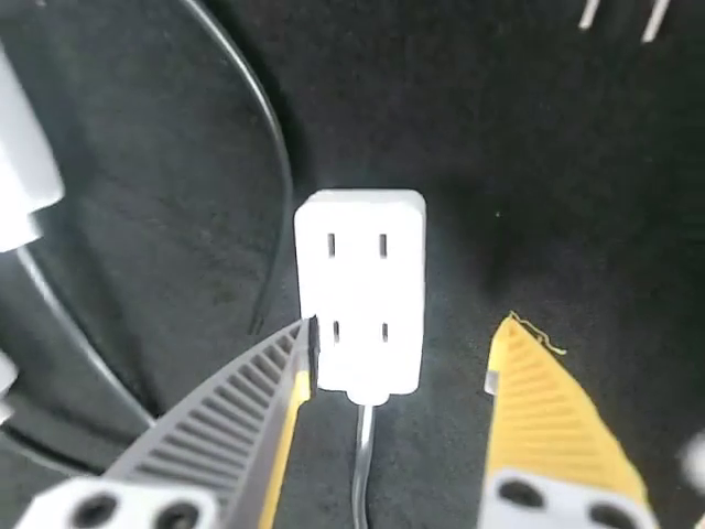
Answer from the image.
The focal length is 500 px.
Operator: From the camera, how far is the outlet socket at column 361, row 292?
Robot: I'd say 130 mm.
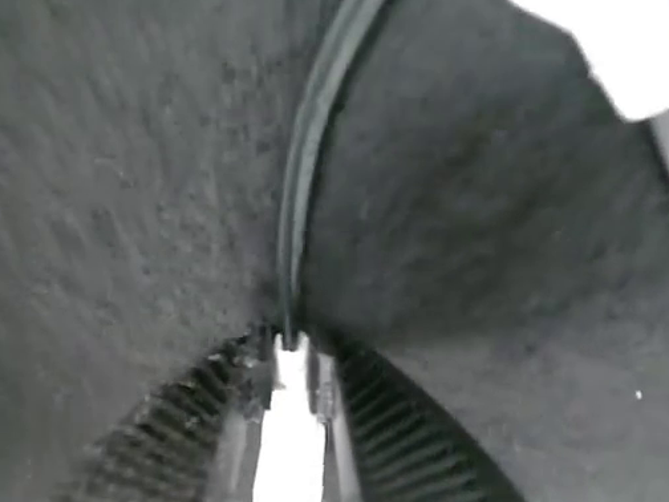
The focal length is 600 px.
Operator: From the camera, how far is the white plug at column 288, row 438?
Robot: I'd say 118 mm.
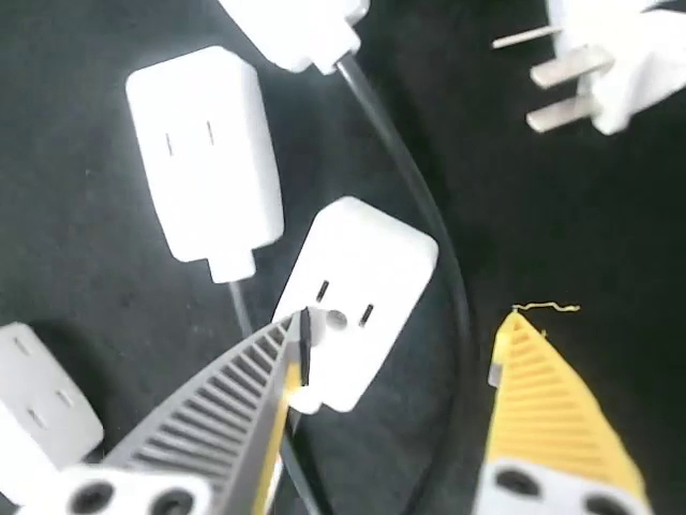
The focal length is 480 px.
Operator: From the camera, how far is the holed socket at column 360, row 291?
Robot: I'd say 128 mm.
